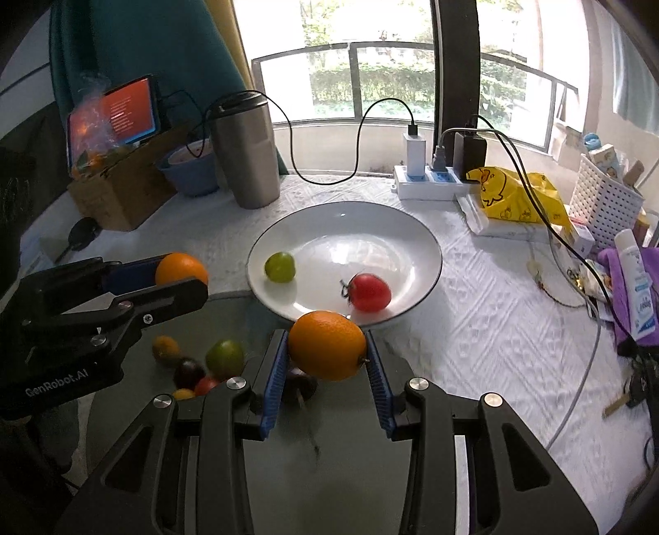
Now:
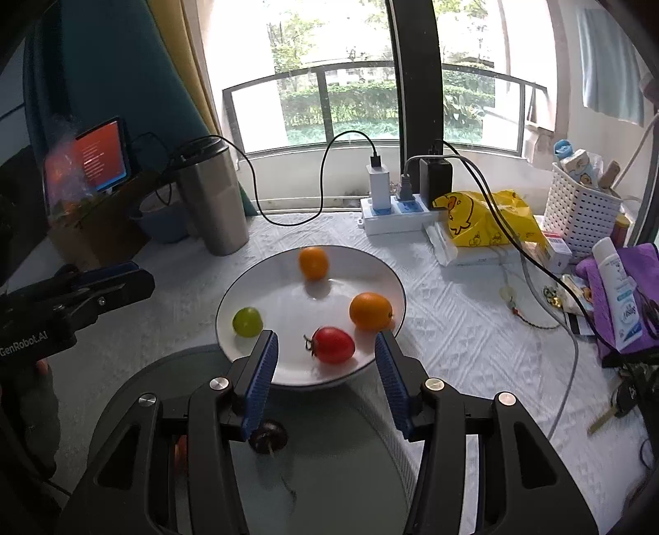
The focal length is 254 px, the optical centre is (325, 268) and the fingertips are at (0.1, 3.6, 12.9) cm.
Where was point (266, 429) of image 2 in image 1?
[295, 375]
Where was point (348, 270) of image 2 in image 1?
[384, 227]
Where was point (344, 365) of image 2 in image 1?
[381, 312]
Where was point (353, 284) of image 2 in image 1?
[389, 240]
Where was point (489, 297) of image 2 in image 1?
[517, 268]
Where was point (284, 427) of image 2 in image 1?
[313, 375]
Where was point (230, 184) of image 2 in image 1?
[266, 137]
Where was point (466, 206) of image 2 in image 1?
[499, 180]
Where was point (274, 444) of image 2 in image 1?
[302, 391]
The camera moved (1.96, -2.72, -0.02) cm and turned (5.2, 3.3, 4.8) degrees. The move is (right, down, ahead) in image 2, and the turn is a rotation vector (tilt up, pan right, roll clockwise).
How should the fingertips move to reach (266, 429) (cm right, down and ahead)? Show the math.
Same point in image 1: (295, 375)
Lens distortion: too large to triangulate
Depth ≈ 14.3 cm
Right of the camera ≈ -4.0 cm
Down from the camera ≈ 10.9 cm
From the fingertips = (right, down, depth) - fingertips = (-4.0, 10.9, 14.3) - (0.1, 3.6, 12.9) = (-4.1, 7.3, 1.4) cm
Is that point where the fingertips would close? no
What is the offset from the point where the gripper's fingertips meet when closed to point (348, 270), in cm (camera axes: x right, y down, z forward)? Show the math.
Same point in image 1: (384, 227)
Lens distortion: too large to triangulate
Depth ≈ 27.7 cm
Right of the camera = (x - centre x) × depth / focal length = (348 - 325) × 27.7 / 254 = 2.5 cm
Down from the camera = (y - centre y) × depth / focal length = (270 - 268) × 27.7 / 254 = 0.2 cm
From the fingertips = (right, down, depth) - fingertips = (2.5, 0.2, 27.7) - (0.1, 3.6, 12.9) = (2.4, -3.4, 14.8) cm
Is that point where the fingertips would close? no
